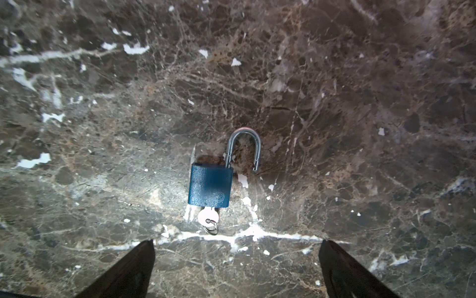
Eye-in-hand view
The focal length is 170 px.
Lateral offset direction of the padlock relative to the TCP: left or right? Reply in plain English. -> My answer: left.
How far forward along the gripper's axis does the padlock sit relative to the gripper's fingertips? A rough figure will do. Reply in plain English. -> About 6 cm along the axis.
